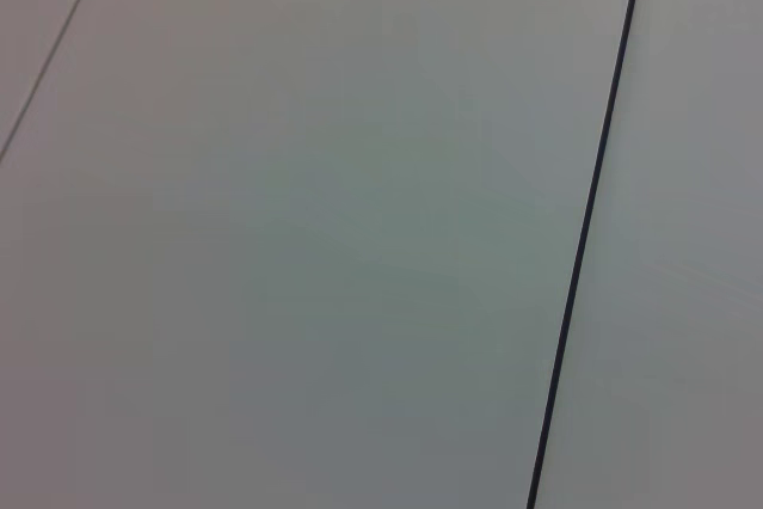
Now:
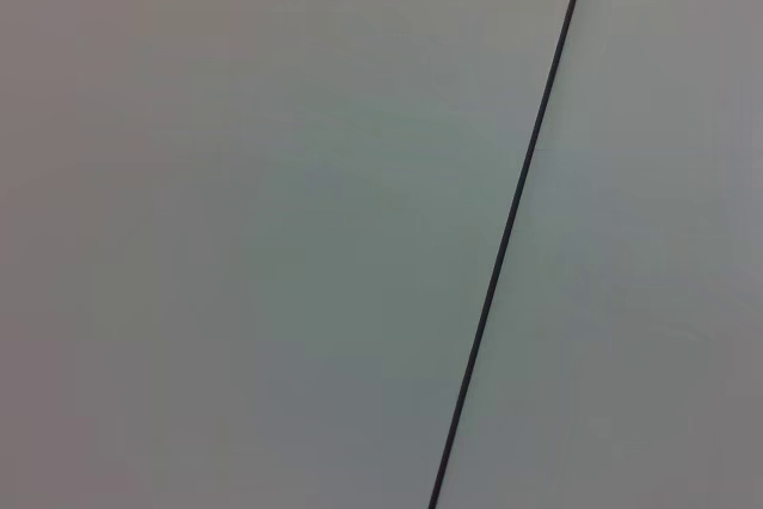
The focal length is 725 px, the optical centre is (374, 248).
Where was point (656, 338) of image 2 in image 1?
[736, 410]
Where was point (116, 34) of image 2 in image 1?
[176, 131]
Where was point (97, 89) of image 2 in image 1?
[159, 185]
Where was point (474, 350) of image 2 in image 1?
[545, 429]
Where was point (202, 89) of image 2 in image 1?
[259, 178]
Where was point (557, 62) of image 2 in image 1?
[607, 131]
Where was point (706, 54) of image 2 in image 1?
[760, 114]
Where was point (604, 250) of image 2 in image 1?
[673, 319]
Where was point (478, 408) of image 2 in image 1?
[553, 490]
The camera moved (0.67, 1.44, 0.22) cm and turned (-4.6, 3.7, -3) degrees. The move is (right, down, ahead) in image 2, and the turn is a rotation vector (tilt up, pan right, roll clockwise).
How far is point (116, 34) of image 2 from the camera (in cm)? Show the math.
Match in image 1: (176, 131)
Lens distortion: small
Corrected for the turn = (176, 131) rotated by (4.6, -3.7, 3) degrees = (129, 55)
Parallax in y = 55 - 34 = 21 px
Pixels from centre = 55 - 248 = -193 px
Depth = (focal length * move down - pixels from centre * move ahead) / parallax = (725 * 1.44 - (-193) * 0.22) / 21 = (1044 - (-42.46)) / 21 = 1086.46 / 21 = 51.7 cm
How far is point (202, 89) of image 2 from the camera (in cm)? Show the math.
Match in image 1: (259, 178)
Lens distortion: small
Corrected for the turn = (259, 178) rotated by (4.6, -3.7, 3) degrees = (214, 110)
Parallax in y = 110 - 89 = 21 px
Pixels from centre = 110 - 248 = -138 px
Depth = (focal length * move down - pixels from centre * move ahead) / parallax = (725 * 1.44 - (-138) * 0.22) / 21 = (1044 - (-30.36)) / 21 = 1074.36 / 21 = 51.2 cm
